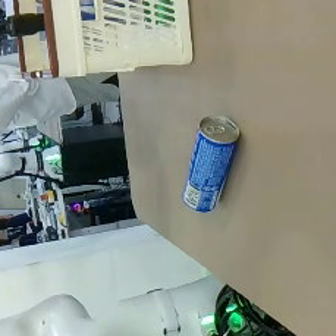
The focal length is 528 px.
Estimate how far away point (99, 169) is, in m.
3.246
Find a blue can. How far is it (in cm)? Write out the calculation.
Pixel: (212, 164)
Edge pixels: (197, 210), (223, 118)
Size in the image = √((223 - 197)² + (210 - 118)²) = 96 px
Real size ≈ 13.0 cm
Depth = focal length × real size / size in the image = 528 × 13.0 / 96 = 71.5 cm
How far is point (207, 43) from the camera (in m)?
0.675
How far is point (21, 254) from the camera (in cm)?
208.2
